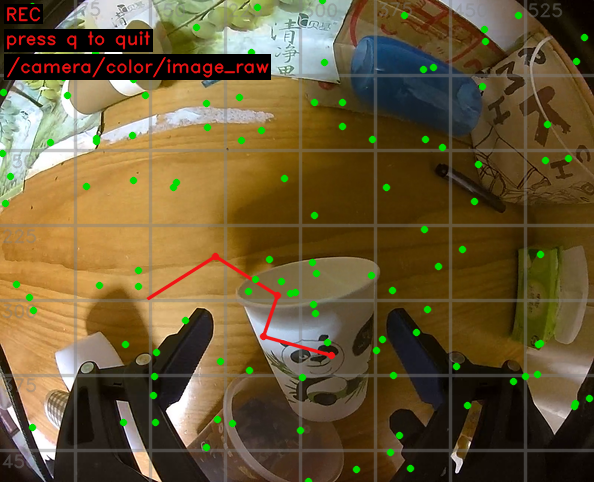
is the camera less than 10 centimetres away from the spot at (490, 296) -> No.
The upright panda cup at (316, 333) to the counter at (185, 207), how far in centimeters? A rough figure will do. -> Approx. 12 centimetres.
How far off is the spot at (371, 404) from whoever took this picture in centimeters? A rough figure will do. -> Approx. 16 centimetres.
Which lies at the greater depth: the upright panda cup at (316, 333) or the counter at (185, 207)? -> The counter.
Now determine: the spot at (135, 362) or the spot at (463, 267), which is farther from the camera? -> The spot at (463, 267).
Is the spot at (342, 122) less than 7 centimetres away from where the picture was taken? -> No.
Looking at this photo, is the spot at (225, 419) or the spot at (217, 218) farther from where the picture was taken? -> The spot at (217, 218).
